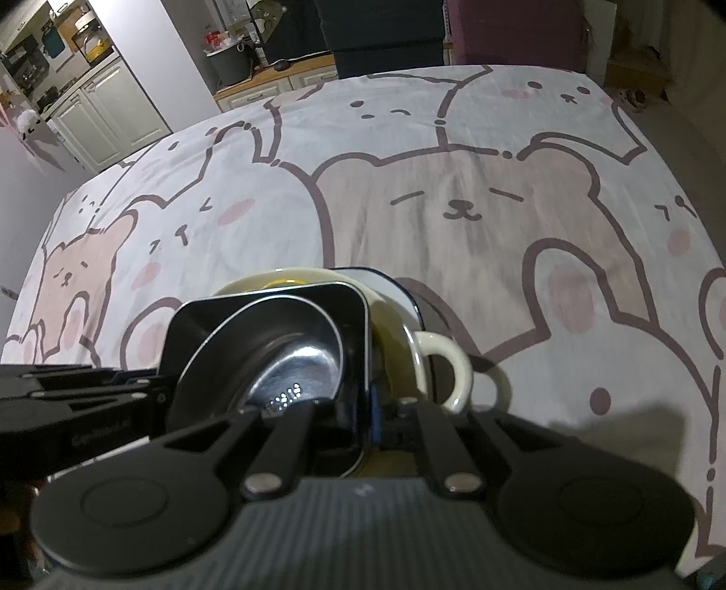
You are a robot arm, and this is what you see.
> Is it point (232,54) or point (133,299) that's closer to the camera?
point (133,299)
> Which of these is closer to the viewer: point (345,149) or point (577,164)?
point (577,164)
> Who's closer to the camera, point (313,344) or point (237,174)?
point (313,344)
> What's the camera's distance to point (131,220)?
42.2 centimetres
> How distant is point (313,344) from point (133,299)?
30.3 centimetres
